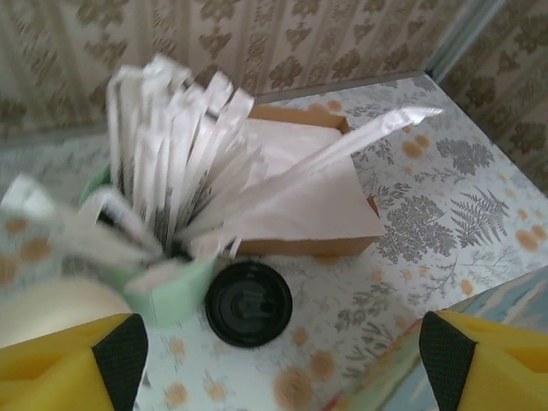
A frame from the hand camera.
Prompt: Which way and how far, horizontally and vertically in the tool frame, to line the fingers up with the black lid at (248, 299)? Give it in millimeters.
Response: Move 33 millimeters left and 178 millimeters down.

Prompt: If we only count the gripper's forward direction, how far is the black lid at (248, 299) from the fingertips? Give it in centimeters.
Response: That'd be 21.3 centimeters.

